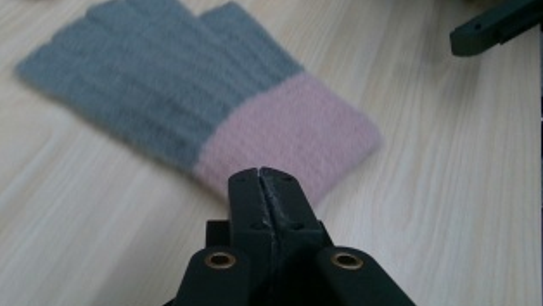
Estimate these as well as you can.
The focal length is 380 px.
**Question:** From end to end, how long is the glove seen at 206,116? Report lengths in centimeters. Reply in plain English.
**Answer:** Along its longest axis, the glove seen at 206,116 measures 16.3 cm.

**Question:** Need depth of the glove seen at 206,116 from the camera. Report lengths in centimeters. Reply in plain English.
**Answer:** The range from the camera to the glove seen at 206,116 is 18.3 cm.

